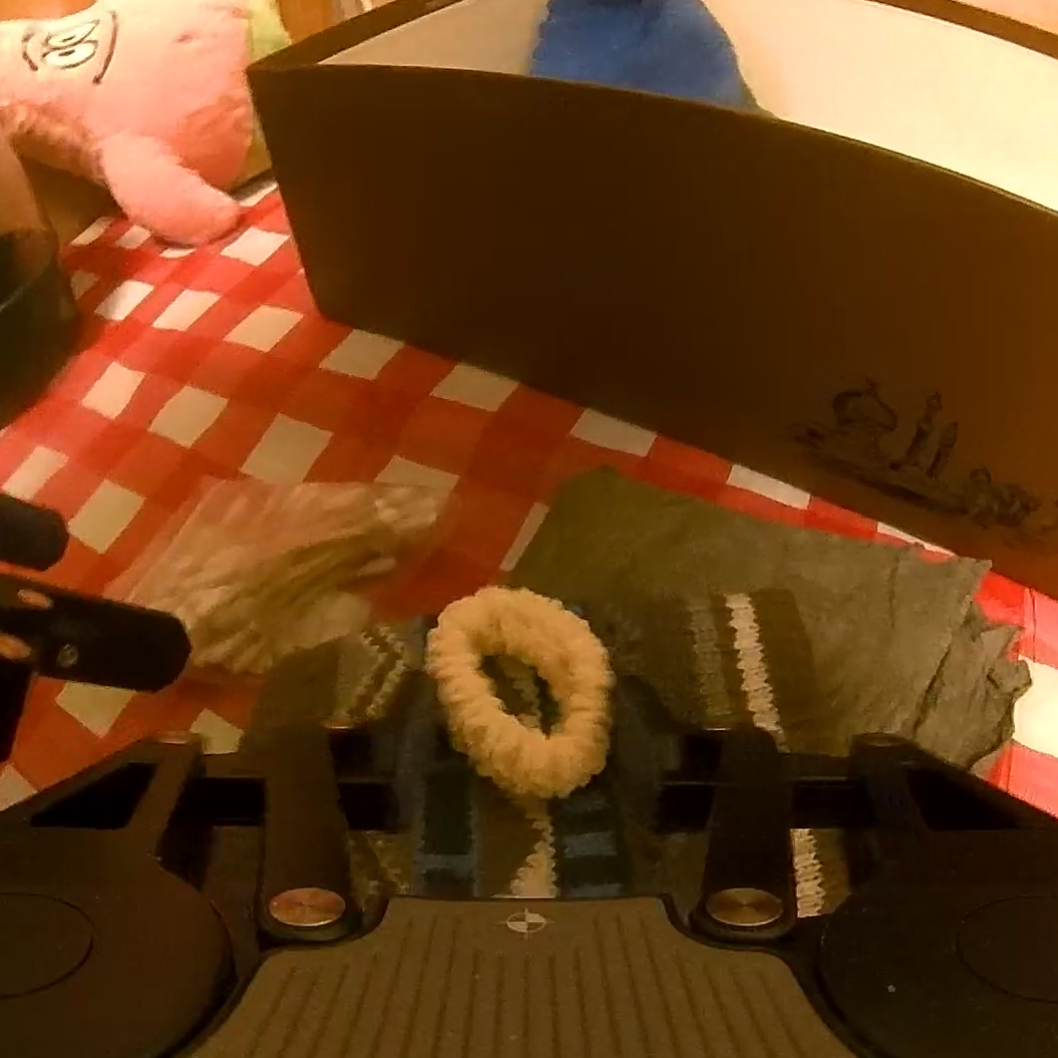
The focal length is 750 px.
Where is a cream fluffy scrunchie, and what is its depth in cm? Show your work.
Pixel: (496, 622)
Opposite edges: (490, 587), (565, 794)
Apparent span = √((565 − 490)² + (794 − 587)²) = 220 px
Actual span ≈ 4.6 cm
Distance from the camera = focal length × actual span / apparent span = 750 × 4.6 / 220 = 15.7 cm
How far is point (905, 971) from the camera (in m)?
0.045
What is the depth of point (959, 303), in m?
0.151
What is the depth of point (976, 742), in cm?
16.6
